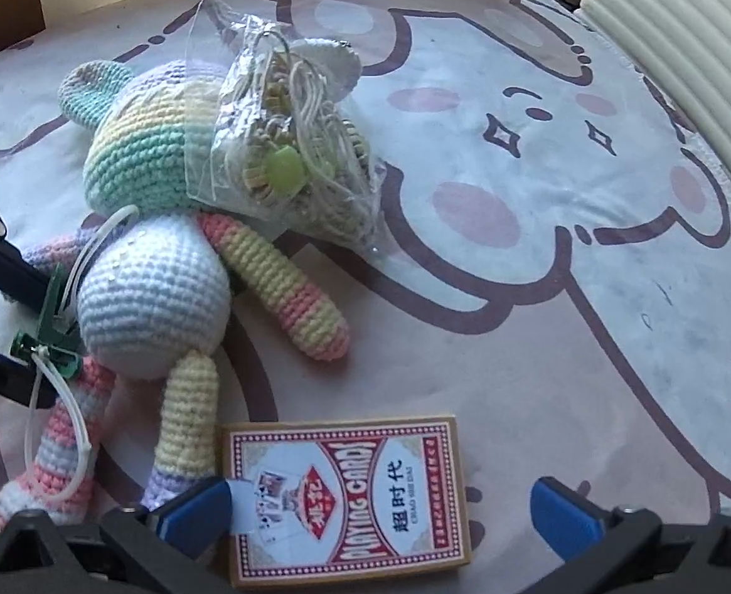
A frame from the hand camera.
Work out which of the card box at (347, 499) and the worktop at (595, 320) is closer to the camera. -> The card box, I think.
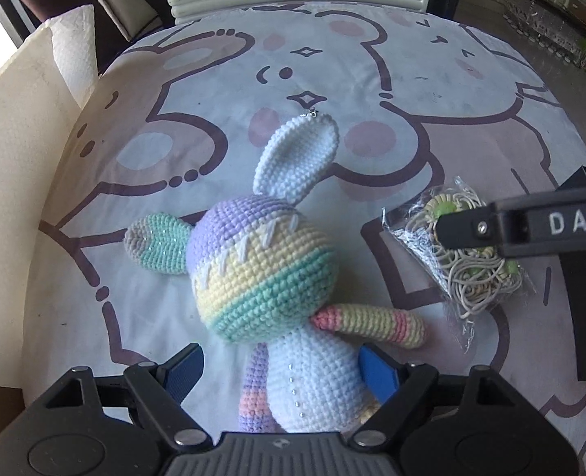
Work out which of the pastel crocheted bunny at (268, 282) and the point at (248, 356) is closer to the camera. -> The pastel crocheted bunny at (268, 282), I think.
